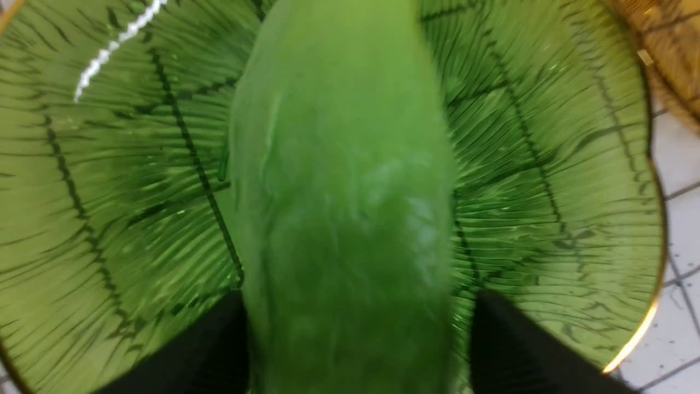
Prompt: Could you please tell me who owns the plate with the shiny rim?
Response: Sorry, the photo can't show that.

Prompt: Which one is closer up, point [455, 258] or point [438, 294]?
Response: point [438, 294]

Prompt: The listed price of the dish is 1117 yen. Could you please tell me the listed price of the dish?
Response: 1117 yen

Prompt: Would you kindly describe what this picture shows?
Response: A blurry, smooth green object is close to the camera above a translucent green plate with a gold-coloured rim, on a pale surface with dark lines.

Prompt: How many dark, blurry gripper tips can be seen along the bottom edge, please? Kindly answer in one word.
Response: Two

